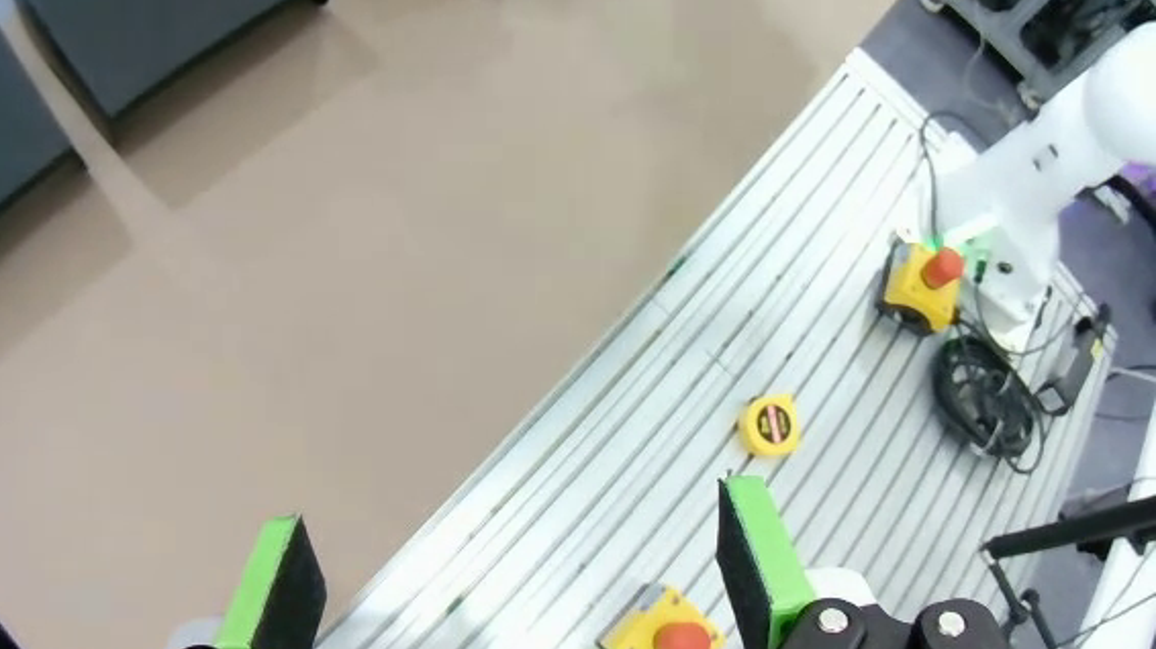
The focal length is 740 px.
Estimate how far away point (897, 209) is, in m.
0.83
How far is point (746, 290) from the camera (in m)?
0.75
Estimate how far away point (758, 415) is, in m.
0.69
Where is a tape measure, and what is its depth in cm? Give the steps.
Pixel: (768, 423)
Opposite edges: (768, 396), (768, 456)
Span in the image = 456 - 396 = 60 px
True span ≈ 5.8 cm
Depth = focal length · true span / span in the image = 740 · 5.8 / 60 = 71.5 cm
